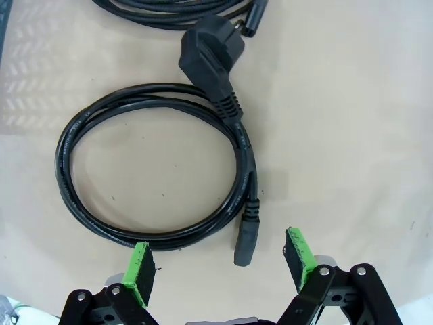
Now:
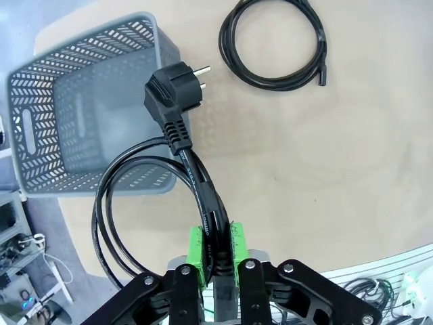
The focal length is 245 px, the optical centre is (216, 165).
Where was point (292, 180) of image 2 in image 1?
[146, 209]
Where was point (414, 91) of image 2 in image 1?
[414, 109]
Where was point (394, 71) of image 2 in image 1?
[394, 63]
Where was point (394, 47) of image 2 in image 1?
[402, 27]
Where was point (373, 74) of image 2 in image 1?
[358, 52]
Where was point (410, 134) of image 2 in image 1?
[388, 176]
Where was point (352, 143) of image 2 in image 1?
[282, 168]
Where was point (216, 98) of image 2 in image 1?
[43, 27]
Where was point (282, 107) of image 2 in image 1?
[152, 59]
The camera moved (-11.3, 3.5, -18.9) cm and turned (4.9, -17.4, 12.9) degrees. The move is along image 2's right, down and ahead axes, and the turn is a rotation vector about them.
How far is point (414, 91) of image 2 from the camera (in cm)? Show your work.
Match in image 1: (414, 109)
Lens distortion: too large to triangulate
Depth by eye: about 31.9 cm
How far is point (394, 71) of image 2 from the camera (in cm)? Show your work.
Match in image 1: (394, 63)
Lens distortion: too large to triangulate
Depth by eye: about 31.9 cm
